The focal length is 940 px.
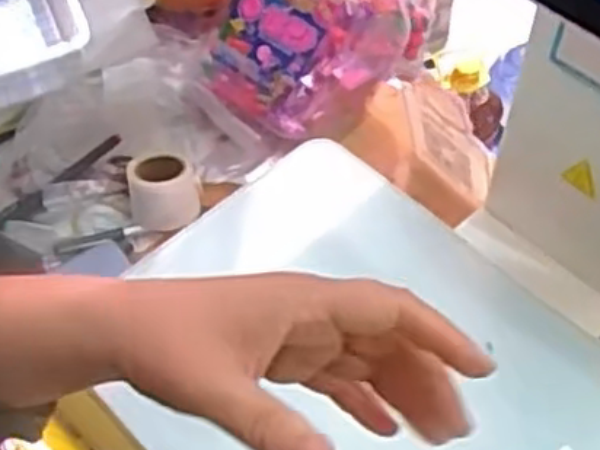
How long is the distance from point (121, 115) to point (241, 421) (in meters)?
0.49

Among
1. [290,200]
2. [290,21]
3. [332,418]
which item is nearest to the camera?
[332,418]

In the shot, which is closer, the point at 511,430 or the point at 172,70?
the point at 511,430

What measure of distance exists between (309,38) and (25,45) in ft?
0.80

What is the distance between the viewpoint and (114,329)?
378mm

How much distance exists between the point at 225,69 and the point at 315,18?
92 millimetres

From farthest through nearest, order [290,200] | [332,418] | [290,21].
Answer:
1. [290,21]
2. [290,200]
3. [332,418]

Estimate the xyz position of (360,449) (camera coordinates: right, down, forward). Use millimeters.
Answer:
(36, 134, 558)

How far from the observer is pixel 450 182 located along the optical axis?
0.80 m

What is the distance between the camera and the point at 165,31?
831 mm

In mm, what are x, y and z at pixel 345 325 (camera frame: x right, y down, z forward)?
(19, 41, 384)

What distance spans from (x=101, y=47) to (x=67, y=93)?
48 mm

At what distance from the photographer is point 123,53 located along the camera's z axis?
30.74 inches

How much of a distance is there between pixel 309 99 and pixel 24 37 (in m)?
0.25

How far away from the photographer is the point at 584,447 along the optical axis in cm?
56.3

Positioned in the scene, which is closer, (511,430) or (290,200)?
(511,430)

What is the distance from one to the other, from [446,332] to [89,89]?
19.07 inches

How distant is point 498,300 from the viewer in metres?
0.64

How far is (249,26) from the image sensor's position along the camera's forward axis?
78.2 cm

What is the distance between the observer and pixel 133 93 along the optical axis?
30.86 inches

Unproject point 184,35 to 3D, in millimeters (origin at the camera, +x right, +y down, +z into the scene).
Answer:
(-107, -174, 857)

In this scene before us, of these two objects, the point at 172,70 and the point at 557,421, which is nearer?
the point at 557,421

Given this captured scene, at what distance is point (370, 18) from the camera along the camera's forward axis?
32.22 inches
